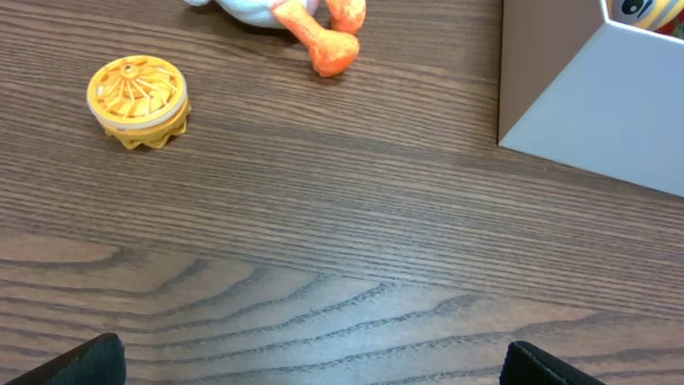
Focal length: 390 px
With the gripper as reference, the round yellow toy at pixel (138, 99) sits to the left.
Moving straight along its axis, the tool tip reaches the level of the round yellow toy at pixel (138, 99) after 0.14 m.
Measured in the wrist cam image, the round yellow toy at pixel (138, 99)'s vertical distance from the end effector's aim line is 0.04 m up.
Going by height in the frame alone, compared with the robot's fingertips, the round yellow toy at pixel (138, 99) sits higher.
